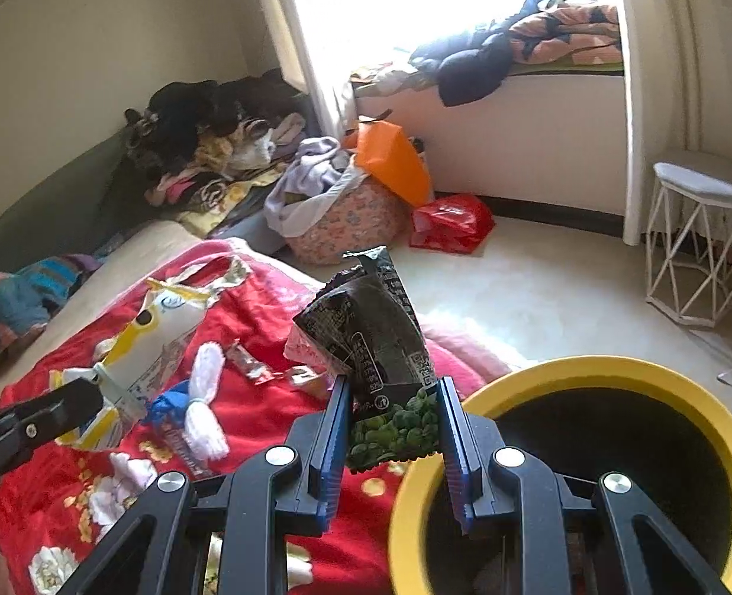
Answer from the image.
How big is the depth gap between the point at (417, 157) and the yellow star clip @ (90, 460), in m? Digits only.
not in this picture

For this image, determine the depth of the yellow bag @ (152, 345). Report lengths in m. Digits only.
0.146

